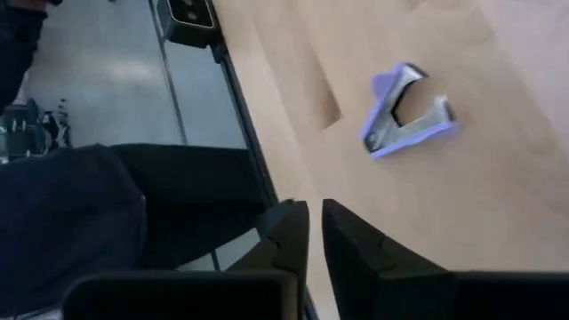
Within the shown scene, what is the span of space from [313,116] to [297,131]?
0.020 meters

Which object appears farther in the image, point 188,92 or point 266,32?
point 188,92

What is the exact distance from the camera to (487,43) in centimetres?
14.3

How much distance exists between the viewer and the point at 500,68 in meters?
0.140

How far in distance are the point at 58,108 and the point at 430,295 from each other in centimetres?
434.7

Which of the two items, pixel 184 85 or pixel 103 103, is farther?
pixel 103 103

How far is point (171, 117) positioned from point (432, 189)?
7.214ft

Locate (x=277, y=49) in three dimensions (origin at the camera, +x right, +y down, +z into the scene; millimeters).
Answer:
(-6, -97, 247)

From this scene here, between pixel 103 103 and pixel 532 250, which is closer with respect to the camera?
pixel 532 250

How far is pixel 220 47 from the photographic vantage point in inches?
11.86

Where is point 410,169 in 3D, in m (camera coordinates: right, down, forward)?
(0.077, 0.005, 0.176)

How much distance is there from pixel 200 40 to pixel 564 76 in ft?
0.917

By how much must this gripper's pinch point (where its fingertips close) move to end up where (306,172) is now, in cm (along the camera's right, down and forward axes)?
(0.7, -1.0, 12.8)

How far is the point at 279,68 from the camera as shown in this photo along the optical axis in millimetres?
249

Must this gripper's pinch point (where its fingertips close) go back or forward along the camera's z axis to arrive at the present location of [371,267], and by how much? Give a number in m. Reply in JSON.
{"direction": "back", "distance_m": 0.049}

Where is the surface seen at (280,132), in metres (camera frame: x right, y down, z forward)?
(-0.004, -0.025, 0.255)

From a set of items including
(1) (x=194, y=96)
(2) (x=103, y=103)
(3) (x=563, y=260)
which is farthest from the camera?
(2) (x=103, y=103)

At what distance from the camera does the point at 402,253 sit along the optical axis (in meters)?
0.064

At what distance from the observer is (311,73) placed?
0.224 m

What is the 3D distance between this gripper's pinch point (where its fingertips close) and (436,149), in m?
0.098

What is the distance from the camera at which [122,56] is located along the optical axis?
257.4 centimetres

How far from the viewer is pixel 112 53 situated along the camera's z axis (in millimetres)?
2687

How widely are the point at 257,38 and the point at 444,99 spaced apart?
0.174 metres

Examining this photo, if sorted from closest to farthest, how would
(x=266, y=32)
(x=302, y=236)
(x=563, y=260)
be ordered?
(x=302, y=236) < (x=563, y=260) < (x=266, y=32)

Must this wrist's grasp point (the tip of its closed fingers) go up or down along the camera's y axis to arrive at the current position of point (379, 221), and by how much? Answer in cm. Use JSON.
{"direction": "down", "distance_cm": 2.3}

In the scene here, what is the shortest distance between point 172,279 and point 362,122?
18.1 centimetres

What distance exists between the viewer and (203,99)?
69.16 inches
